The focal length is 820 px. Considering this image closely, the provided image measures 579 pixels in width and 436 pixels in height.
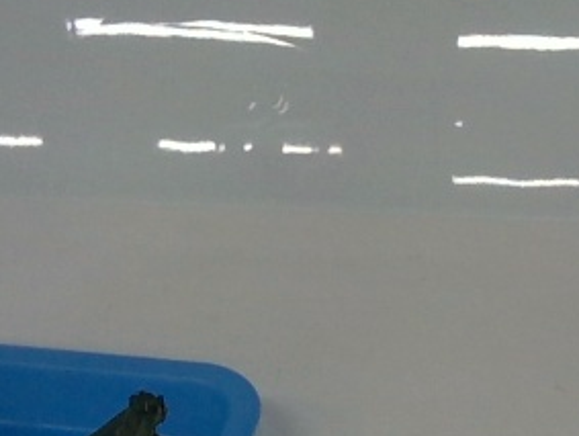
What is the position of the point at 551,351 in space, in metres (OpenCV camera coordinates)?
(0.146, 0.075, 0.441)

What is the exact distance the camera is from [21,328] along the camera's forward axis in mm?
487

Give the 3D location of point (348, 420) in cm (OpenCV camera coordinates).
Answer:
(2.9, 10.0, 40.2)

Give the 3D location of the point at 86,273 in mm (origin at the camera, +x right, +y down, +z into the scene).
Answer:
(-124, 35, 537)

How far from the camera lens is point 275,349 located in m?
0.45

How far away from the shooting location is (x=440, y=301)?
1.599 ft

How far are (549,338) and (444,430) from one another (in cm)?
10.0

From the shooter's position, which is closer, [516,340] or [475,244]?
[516,340]

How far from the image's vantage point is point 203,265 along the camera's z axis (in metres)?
0.54

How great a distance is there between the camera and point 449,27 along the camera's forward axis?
585mm

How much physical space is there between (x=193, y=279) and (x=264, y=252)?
5.2 centimetres

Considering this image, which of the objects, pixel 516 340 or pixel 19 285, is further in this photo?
pixel 19 285

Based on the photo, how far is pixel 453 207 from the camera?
596 millimetres

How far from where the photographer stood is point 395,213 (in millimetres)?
593

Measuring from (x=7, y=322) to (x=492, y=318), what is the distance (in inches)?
10.89

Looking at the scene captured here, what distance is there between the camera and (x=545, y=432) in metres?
0.39

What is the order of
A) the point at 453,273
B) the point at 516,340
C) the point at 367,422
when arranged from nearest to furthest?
the point at 367,422, the point at 516,340, the point at 453,273

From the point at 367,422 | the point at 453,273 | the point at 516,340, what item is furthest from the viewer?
the point at 453,273

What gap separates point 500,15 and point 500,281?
0.20m

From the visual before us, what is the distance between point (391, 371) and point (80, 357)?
15.5 cm

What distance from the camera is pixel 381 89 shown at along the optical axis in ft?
1.96

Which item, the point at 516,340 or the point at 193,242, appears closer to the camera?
the point at 516,340

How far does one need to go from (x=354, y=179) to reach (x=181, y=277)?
0.507ft
